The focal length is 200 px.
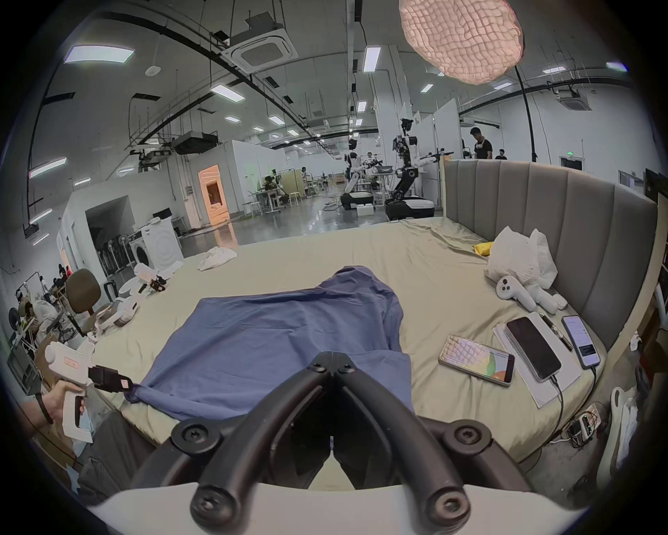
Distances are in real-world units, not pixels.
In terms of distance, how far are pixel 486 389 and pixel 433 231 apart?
76.2 centimetres

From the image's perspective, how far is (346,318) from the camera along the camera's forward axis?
45.9cm

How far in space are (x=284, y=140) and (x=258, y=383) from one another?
8.423 metres

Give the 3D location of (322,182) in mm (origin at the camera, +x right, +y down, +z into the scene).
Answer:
(-430, -3125, 6826)

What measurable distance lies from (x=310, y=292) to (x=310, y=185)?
279.61 inches

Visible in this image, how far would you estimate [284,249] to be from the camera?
978mm

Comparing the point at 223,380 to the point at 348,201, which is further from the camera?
the point at 348,201

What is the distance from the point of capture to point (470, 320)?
14.47 inches

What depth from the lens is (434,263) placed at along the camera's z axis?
2.013 ft

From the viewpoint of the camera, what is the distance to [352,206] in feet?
13.382

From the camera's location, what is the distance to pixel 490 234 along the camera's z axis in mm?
662

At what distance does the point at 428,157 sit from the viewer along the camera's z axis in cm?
212.3

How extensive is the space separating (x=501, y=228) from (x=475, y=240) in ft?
0.453

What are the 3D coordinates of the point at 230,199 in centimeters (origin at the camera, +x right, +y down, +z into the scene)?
(-394.6, -258.5, 656.6)

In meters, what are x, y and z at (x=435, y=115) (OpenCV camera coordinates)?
(1.670, -2.513, 2.349)

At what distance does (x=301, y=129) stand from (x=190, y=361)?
8436 millimetres

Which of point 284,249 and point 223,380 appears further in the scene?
point 284,249

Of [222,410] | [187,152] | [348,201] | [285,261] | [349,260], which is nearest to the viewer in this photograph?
[222,410]

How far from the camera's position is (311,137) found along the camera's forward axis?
6.497 m

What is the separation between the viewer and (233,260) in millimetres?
981

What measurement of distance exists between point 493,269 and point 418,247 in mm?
329

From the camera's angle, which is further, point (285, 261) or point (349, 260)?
point (285, 261)

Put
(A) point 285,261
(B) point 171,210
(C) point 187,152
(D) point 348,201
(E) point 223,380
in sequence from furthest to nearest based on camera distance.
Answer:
(B) point 171,210
(C) point 187,152
(D) point 348,201
(A) point 285,261
(E) point 223,380
